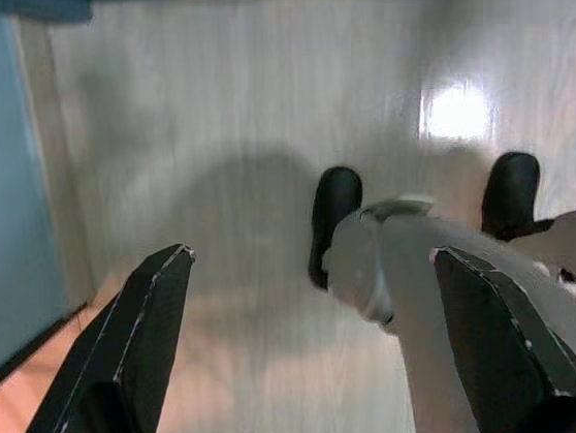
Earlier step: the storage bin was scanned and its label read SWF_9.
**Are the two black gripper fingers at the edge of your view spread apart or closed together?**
Spread apart

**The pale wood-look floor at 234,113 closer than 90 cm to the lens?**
yes

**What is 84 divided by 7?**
12

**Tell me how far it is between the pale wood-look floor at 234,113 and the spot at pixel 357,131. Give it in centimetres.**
Somewhere around 18.3 cm.

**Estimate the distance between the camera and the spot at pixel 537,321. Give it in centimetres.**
The depth is 7.7 cm.

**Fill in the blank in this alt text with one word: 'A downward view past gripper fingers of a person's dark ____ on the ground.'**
Shoes

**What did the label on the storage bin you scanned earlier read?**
The storage bin's label read SWF_9.

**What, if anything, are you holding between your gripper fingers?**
Nothing

